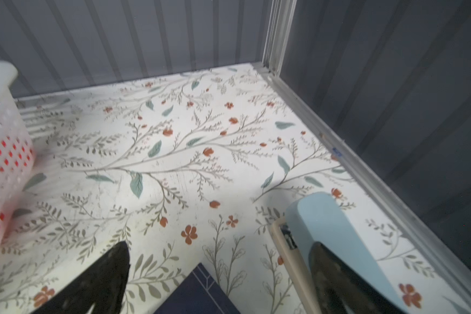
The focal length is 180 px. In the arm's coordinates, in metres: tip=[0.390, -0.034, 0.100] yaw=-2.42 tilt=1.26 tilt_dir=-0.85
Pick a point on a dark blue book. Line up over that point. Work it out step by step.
Dark blue book: pixel (199, 296)
Where the gripper would land: (220, 287)
Error right in the picture ≈ -0.017 m
Error up in the picture ≈ -0.006 m
Picture right, in the arm's axes = (cos(yaw), sin(yaw)) = (cos(-2.42), sin(-2.42)) = (-0.751, -0.661)
Picture up, in the arm's axes = (-sin(yaw), cos(yaw)) = (0.661, -0.751)
Move = error right × picture right + error up × picture up = -0.017 × (-0.751, -0.661) + (-0.006) × (0.661, -0.751) = (0.009, 0.016) m
New position = tip + move = (0.390, -0.034) + (0.009, 0.016) = (0.399, -0.018) m
Distance to move = √(0.009² + 0.016²) = 0.018 m
Lined up to begin with (within 0.02 m)? 0.018 < 0.02, so yes
